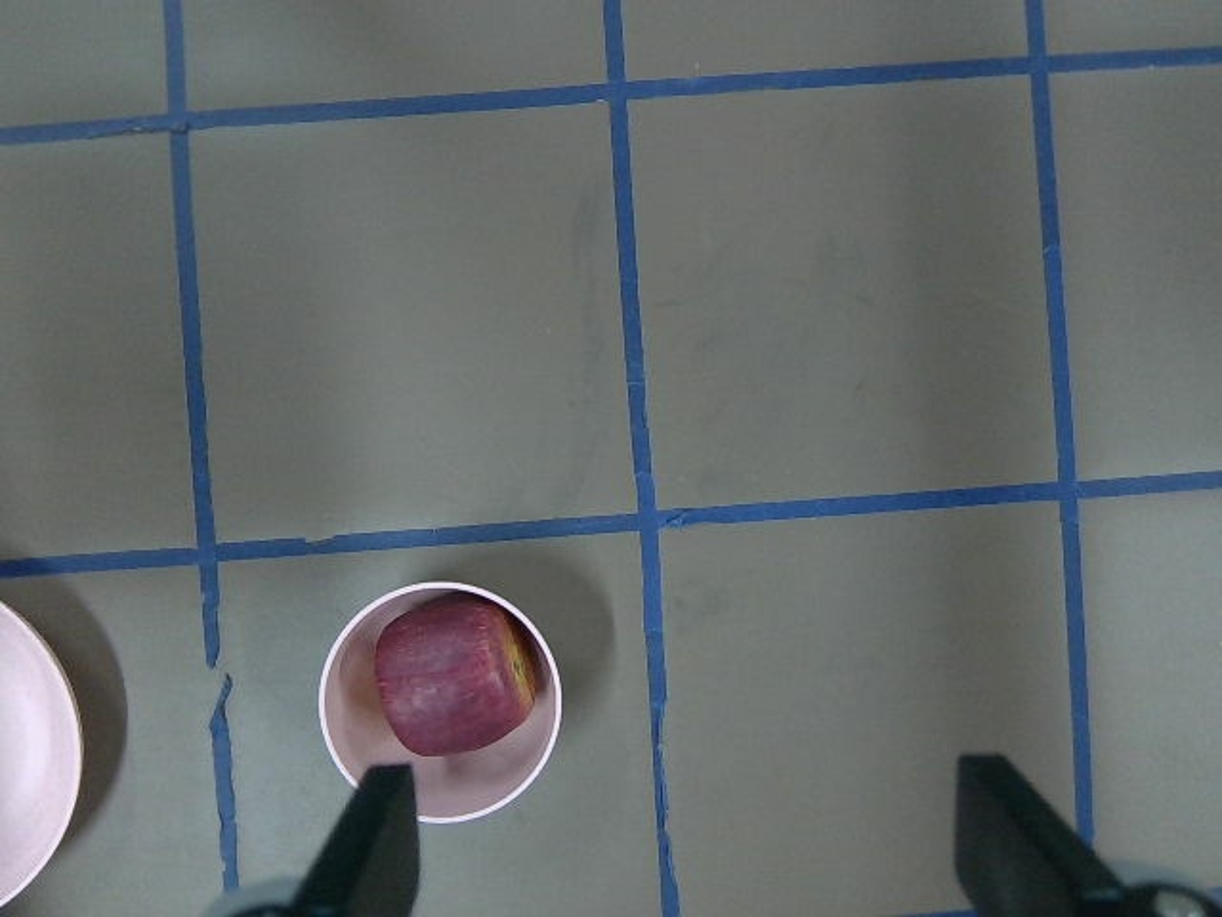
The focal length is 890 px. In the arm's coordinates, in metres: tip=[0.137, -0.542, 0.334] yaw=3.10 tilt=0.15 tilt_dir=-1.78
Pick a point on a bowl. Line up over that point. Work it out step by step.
Bowl: pixel (461, 788)
Where the gripper would land: (629, 595)
Error right in the picture ≈ -0.091 m
Error up in the picture ≈ -0.094 m
Picture right, in the arm's axes = (cos(yaw), sin(yaw)) = (cos(3.10), sin(3.10)) = (-0.999, 0.042)
Picture up, in the arm's axes = (-sin(yaw), cos(yaw)) = (-0.042, -0.999)
Move = error right × picture right + error up × picture up = -0.091 × (-0.999, 0.042) + (-0.094) × (-0.042, -0.999) = (0.095, 0.090) m
Target = tip + move = (0.137, -0.542) + (0.095, 0.090) = (0.232, -0.452) m
Distance to move = √(0.095² + 0.090²) = 0.131 m
Lined up to begin with (within 0.02 m)? 0.131 ≥ 0.02, so no
